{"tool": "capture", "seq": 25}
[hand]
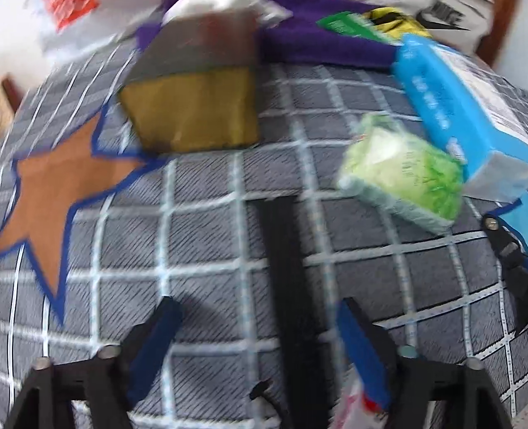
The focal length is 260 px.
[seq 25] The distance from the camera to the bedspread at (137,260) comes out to 12.3 centimeters.
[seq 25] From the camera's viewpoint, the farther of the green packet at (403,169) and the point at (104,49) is the point at (104,49).
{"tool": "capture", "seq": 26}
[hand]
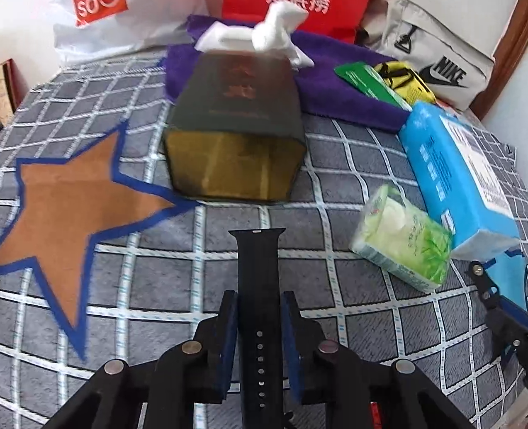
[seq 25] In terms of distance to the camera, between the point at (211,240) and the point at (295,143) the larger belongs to the point at (295,143).
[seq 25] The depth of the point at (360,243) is 13.0 centimeters.
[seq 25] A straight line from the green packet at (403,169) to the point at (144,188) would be 15.4 centimeters long.
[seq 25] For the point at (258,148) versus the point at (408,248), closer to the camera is the point at (408,248).
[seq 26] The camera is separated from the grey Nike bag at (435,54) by 32.3 centimeters.
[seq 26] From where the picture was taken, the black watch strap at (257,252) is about 13.0 centimeters away.
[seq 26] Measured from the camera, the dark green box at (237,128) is 12.5 centimeters away.
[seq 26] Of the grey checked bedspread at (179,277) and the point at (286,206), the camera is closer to the grey checked bedspread at (179,277).
